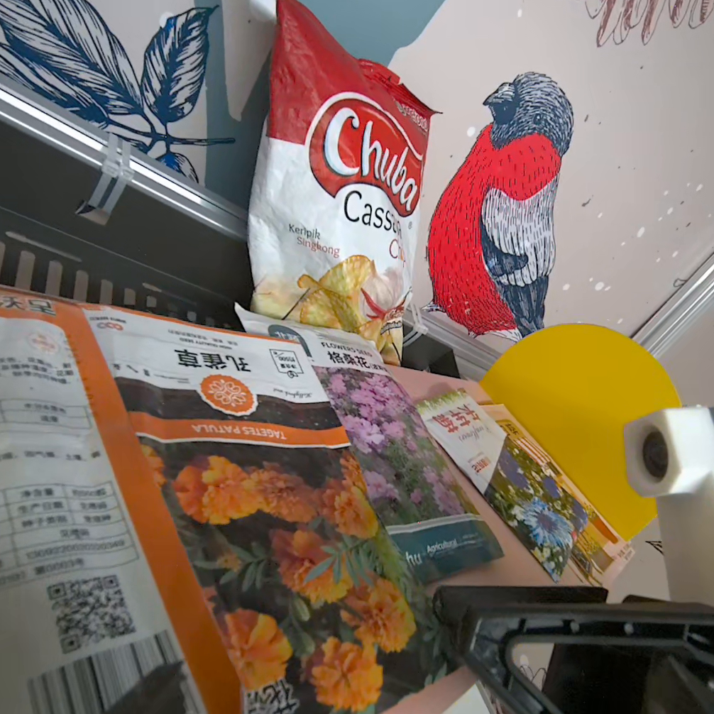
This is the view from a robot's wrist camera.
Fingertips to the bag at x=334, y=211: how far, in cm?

28.1 cm

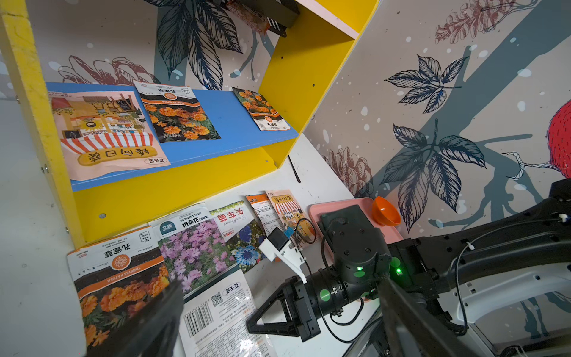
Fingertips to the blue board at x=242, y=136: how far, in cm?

39.0 cm

